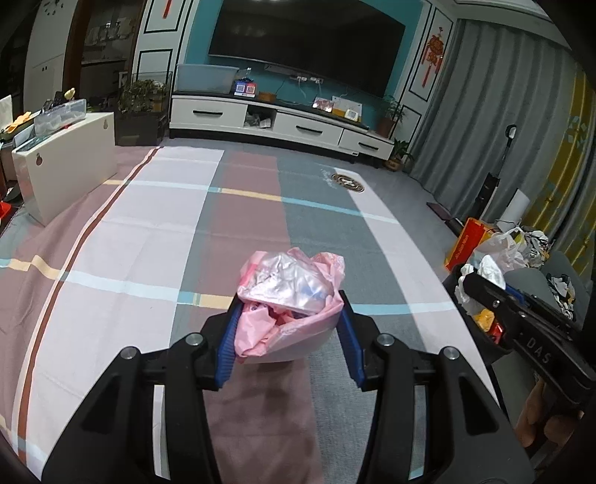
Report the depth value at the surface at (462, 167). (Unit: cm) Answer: Roughly 175 centimetres from the viewpoint.
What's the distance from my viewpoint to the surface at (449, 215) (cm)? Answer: It's 182 centimetres away.
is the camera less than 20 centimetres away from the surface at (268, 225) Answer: Nope.
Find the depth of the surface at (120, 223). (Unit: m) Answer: Somewhere near 0.25 metres.
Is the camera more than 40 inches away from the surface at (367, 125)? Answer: Yep.
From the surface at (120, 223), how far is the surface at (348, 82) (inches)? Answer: approx 87 inches
